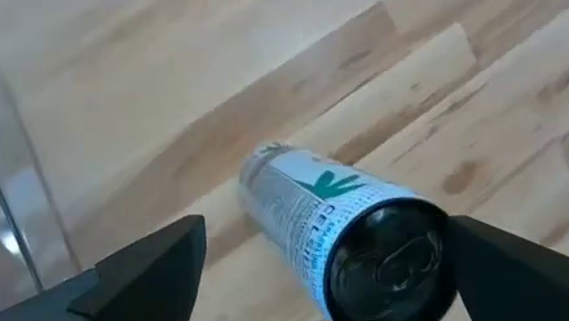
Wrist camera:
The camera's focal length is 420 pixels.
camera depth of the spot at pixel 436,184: 0.325 metres
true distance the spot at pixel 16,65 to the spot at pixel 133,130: 0.071 metres
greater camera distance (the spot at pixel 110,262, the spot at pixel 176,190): The spot at pixel 176,190
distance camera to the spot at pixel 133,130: 0.260 metres
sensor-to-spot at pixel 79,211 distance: 0.258 metres
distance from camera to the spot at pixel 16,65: 0.237 metres
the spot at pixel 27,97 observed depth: 0.241 metres
